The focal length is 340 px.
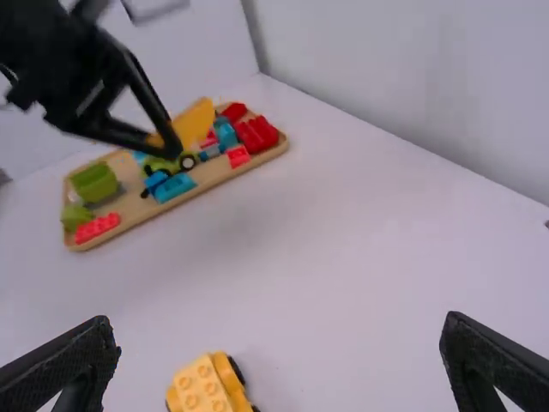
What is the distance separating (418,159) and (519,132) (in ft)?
0.394

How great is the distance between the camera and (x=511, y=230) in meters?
0.342

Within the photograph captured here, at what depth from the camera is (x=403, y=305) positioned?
308 millimetres

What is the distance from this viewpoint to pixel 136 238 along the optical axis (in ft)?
1.544

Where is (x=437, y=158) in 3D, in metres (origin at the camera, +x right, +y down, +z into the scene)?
(0.220, -0.070, 0.454)

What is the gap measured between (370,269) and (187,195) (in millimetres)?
287

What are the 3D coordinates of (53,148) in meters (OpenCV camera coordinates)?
(-0.481, -0.134, 0.722)

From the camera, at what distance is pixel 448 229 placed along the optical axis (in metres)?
0.361

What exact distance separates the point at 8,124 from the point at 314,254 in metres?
0.678

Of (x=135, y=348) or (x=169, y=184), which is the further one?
(x=169, y=184)

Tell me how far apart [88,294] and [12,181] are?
0.482 meters

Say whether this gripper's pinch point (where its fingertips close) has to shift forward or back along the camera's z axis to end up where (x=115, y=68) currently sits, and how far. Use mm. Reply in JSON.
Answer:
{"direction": "forward", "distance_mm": 126}

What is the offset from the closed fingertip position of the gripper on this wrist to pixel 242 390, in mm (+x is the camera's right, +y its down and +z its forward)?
(-27, 110, 173)

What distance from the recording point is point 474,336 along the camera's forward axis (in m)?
0.079

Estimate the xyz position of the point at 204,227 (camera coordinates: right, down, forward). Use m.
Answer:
(-0.096, 0.024, 0.455)

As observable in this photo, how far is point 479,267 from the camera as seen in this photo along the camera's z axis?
12.55 inches

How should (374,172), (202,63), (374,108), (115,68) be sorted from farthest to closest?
(202,63), (374,108), (374,172), (115,68)

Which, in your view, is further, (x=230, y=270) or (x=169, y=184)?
(x=169, y=184)

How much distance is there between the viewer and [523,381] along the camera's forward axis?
0.064 m

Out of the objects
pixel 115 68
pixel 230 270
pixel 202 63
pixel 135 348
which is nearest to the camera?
pixel 115 68

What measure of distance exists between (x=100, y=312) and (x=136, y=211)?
0.172m

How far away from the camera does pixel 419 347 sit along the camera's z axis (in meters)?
0.277

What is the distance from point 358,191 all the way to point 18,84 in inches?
14.14

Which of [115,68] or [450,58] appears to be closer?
[115,68]

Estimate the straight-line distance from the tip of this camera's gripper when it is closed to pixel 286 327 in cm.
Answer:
23.6

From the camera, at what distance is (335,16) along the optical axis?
0.546m

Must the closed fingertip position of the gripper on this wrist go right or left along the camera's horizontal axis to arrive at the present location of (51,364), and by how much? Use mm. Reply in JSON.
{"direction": "left", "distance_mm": 48}
